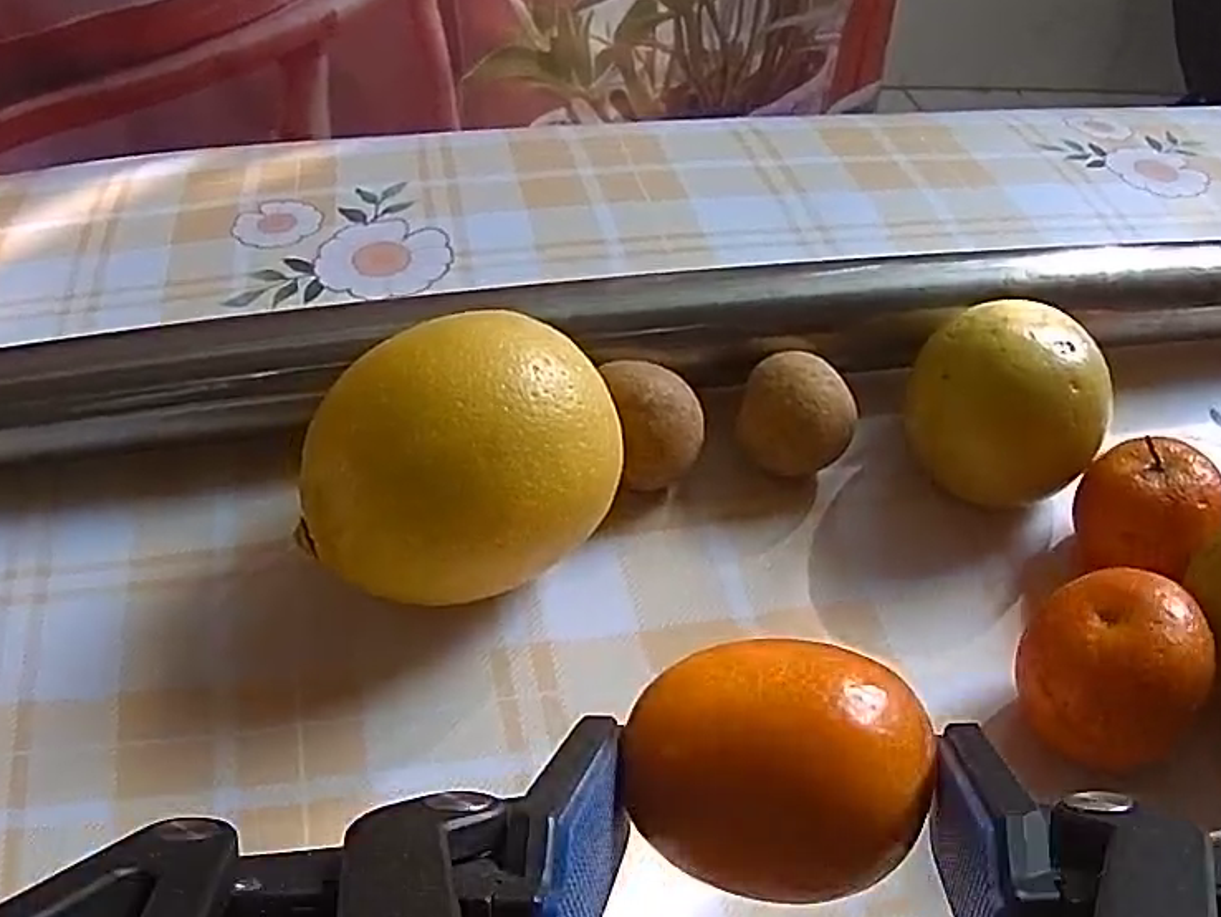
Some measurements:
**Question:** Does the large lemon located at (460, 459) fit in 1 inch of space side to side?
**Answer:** no

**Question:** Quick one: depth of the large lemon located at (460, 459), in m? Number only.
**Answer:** 0.214

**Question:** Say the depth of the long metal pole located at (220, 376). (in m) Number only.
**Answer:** 0.250

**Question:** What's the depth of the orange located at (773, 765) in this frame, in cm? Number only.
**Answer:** 13.3

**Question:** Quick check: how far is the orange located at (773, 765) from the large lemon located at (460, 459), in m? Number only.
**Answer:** 0.104

